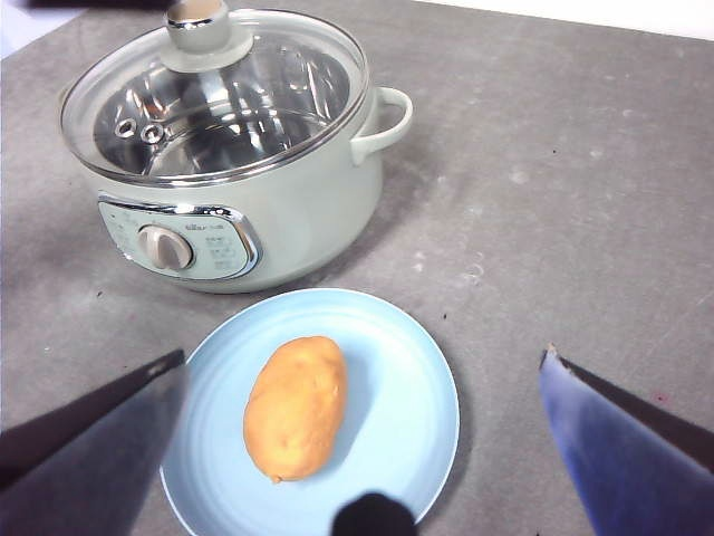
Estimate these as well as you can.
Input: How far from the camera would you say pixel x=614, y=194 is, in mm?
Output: I'd say 477 mm.
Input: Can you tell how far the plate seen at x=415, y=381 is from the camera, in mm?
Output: 366 mm from the camera.
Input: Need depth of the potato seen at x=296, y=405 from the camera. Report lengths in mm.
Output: Close to 305 mm.
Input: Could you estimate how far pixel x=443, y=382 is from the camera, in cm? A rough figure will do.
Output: Around 35 cm.
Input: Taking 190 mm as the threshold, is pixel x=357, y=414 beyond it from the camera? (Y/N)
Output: Y
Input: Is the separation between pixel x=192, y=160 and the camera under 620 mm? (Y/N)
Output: Y
